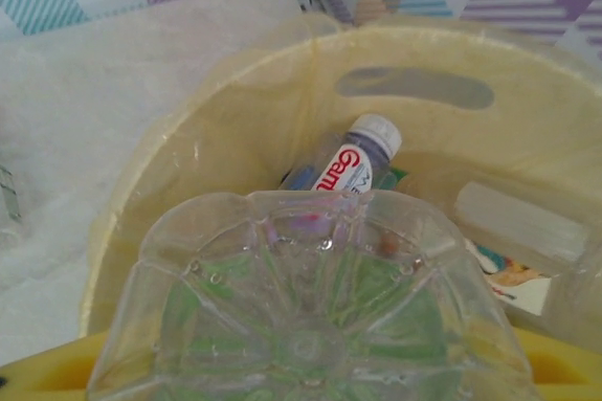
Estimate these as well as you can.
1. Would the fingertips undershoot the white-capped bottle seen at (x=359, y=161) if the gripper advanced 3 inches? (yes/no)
Yes
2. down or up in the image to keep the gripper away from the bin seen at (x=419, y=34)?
Down
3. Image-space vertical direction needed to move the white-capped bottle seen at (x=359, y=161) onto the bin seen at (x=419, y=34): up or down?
Up
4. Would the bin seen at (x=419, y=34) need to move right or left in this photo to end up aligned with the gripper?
Left
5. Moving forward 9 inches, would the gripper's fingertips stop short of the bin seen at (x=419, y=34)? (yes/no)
No
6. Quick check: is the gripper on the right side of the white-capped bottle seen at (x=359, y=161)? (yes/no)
No
